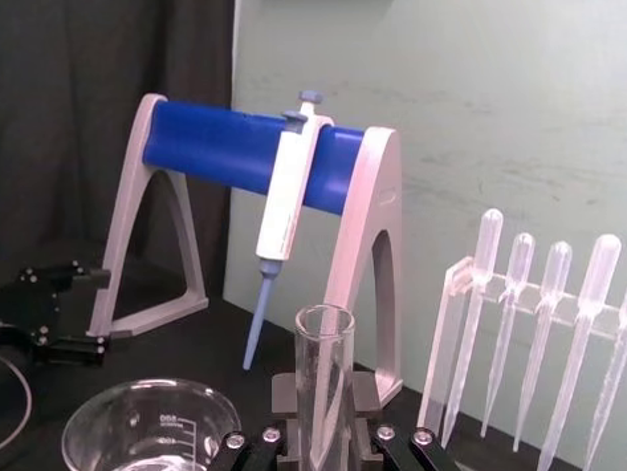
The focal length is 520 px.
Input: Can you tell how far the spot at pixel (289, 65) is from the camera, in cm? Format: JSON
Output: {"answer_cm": 94.0}
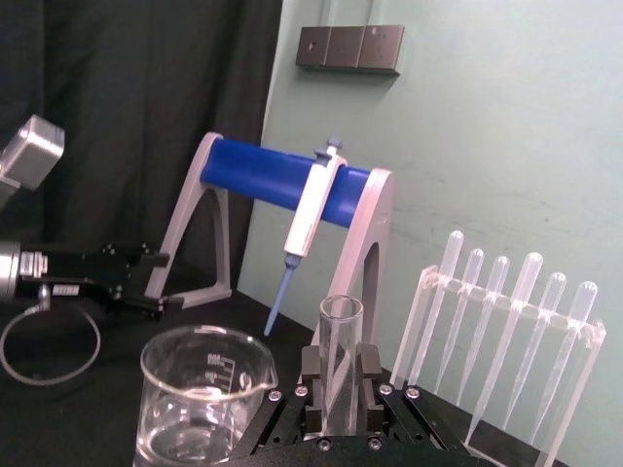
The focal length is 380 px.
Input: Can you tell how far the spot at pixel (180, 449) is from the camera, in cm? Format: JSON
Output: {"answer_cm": 25.3}
